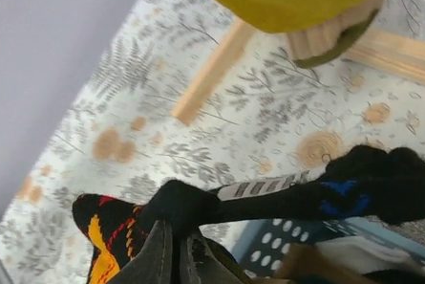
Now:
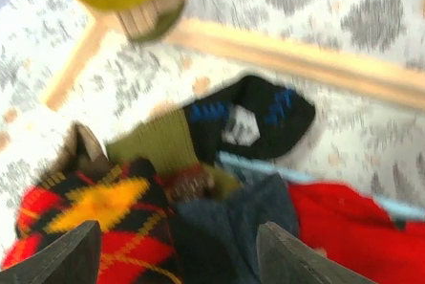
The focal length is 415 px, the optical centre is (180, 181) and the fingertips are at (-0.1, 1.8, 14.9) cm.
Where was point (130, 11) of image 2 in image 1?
[305, 30]
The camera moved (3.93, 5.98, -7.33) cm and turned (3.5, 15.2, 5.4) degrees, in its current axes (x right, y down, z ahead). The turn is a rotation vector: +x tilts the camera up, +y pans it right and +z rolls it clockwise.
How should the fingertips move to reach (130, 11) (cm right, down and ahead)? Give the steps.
In image 1: (305, 30)
Lens distortion: small
Corrected for the turn = (305, 30) rotated by (-3.5, -15.2, -5.4) degrees = (178, 58)
Shift in x = 178 - 130 = 48 px
Pixels from centre = 178 - 180 = -2 px
Depth = (focal length * move right - pixels from centre * move ahead) / shift = (415 * 3.93 - (-2) * (-7.33)) / 48 = (1630.95 - 14.66) / 48 = 1616.29 / 48 = 33.7 cm
Right of the camera = (x - centre x) * depth / focal length = (130 - 180) * 33.7 / 415 = -4.1 cm
Down from the camera = (y - centre y) * depth / focal length = (11 - 181) * 33.7 / 415 = -13.8 cm
From the fingertips = (right, down, depth) - fingertips = (-4.1, -13.8, 33.7) - (-0.1, 1.8, 14.9) = (-4.0, -15.6, 18.8) cm
Would the fingertips close on that exact spot? no
